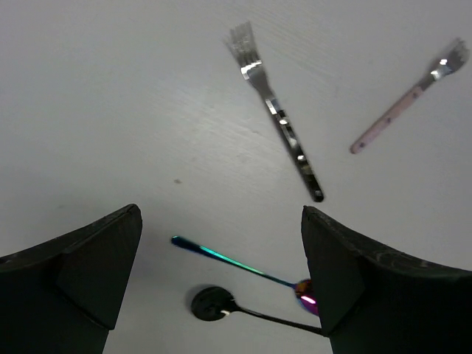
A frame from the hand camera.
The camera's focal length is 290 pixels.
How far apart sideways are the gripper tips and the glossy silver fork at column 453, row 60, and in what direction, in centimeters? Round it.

29 cm to the right

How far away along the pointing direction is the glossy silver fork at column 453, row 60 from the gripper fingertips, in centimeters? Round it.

27 cm

